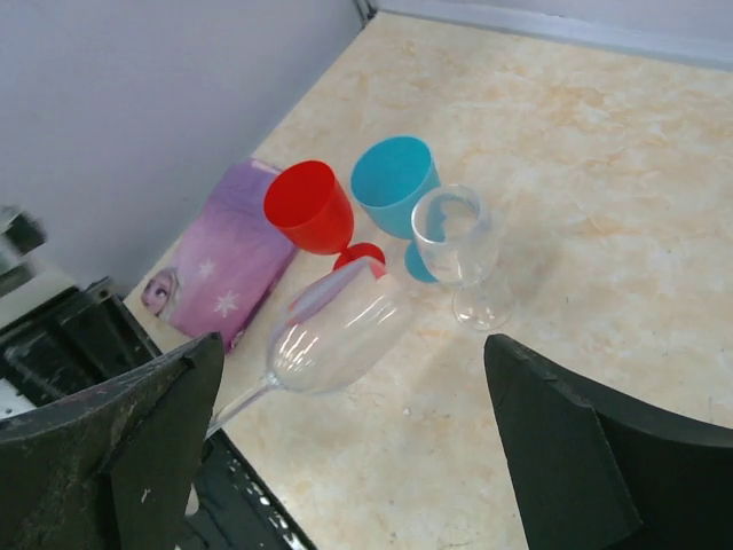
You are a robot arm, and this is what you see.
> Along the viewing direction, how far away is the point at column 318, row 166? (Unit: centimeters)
About 46.8 centimeters.
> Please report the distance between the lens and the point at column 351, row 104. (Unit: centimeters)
About 74.9 centimeters.
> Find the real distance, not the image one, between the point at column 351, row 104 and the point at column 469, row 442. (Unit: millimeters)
About 561 millimeters.
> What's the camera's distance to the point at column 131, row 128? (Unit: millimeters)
About 699 millimeters.
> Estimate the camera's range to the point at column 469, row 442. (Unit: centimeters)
About 44.3 centimeters.
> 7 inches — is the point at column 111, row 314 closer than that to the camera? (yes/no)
No.
